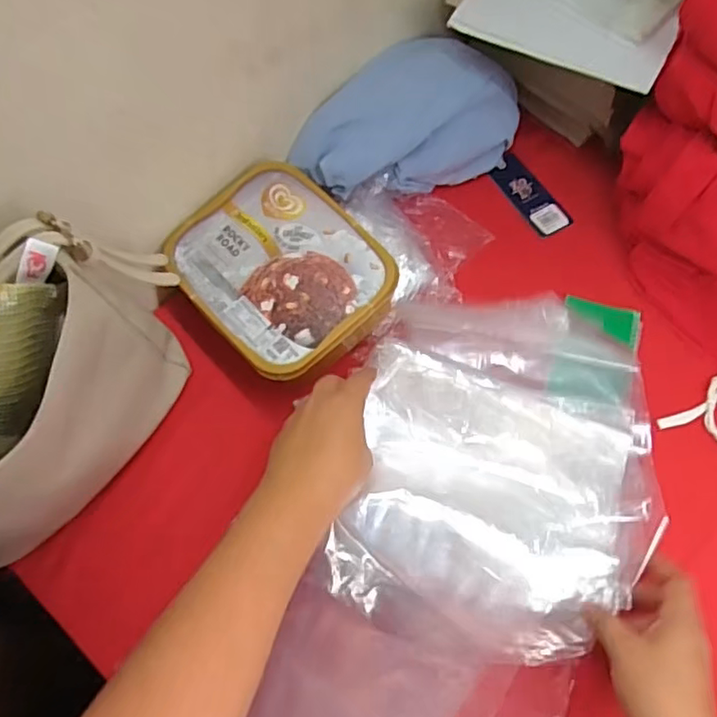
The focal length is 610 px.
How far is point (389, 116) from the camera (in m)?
0.63
